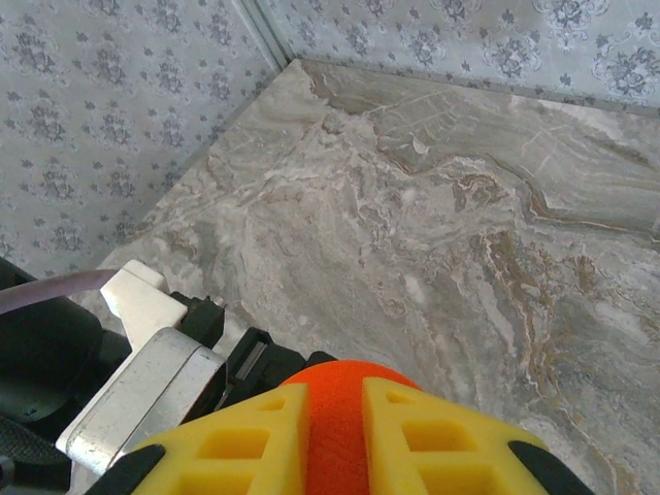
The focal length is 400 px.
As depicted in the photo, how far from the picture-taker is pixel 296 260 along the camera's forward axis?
44.8cm

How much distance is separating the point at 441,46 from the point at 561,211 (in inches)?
10.15

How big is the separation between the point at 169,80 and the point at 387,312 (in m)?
0.517

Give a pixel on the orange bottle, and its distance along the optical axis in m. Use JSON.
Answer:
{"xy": [335, 449], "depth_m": 0.082}

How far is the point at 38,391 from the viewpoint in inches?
6.54

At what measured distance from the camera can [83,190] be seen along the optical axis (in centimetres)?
60.9

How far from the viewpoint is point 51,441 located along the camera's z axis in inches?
7.05

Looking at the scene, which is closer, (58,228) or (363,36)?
(363,36)

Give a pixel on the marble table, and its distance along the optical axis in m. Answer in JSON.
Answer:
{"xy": [465, 237], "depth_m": 0.378}

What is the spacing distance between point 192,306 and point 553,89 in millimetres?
448

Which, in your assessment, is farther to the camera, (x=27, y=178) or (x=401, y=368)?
(x=27, y=178)

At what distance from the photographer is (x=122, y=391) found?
0.110 meters

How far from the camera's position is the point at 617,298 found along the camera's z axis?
300mm

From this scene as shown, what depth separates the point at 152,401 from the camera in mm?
110

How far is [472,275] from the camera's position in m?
0.355

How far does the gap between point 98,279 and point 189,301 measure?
3.3 centimetres

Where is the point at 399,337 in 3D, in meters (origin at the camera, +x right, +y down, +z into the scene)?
(0.060, 0.078, 0.352)

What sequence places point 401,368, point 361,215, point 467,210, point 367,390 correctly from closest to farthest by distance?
point 367,390 < point 401,368 < point 467,210 < point 361,215

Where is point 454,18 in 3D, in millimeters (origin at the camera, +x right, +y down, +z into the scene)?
(135, -254, 440)
